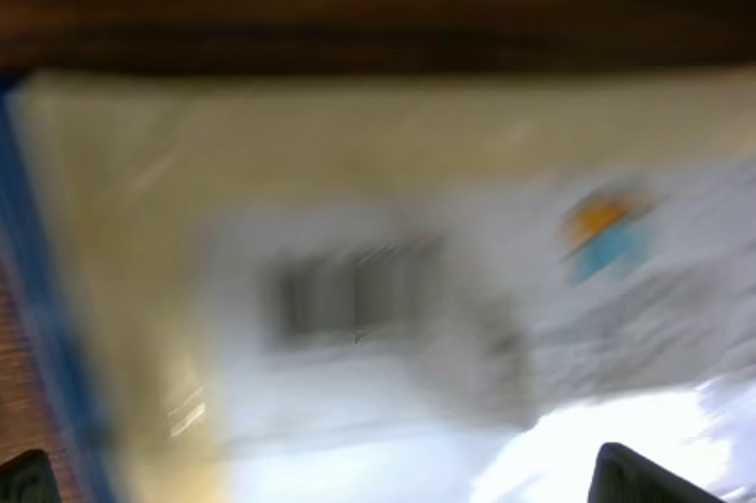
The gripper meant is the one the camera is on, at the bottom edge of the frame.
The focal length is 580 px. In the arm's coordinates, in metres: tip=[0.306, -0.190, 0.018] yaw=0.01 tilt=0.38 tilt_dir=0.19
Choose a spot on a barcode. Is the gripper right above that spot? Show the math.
Barcode: pixel (352, 296)
Where the gripper would land: (270, 382)
Gap right in the picture ~ 0.018 m
Gap up in the picture ~ 0.017 m
Picture right, in the arm's axes = (cos(yaw), sin(yaw)) = (cos(0.01), sin(0.01)) = (1.000, 0.010)
Picture up, in the arm's axes = (-sin(yaw), cos(yaw)) = (-0.010, 1.000)
Move = gap right * picture right + gap up * picture up = 0.018 * (1.000, 0.010) + 0.017 * (-0.010, 1.000) = (0.018, 0.017) m
Goal = tip + move = (0.306, -0.190) + (0.018, 0.017) = (0.324, -0.173) m
Distance to move = sqrt(0.018**2 + 0.017**2) = 0.025 m
Lined up (within 0.02 m)? 0.025 >= 0.02, so no
